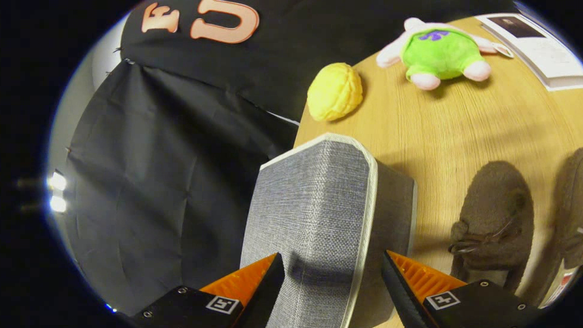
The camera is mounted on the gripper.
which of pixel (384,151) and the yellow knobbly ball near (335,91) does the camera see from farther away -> The yellow knobbly ball near (335,91)
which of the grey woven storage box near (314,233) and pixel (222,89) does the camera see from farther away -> Pixel (222,89)
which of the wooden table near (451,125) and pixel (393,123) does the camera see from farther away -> Pixel (393,123)
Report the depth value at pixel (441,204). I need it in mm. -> 201 mm
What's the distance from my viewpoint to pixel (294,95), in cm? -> 92.7 cm
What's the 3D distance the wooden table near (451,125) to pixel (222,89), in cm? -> 105.5 cm
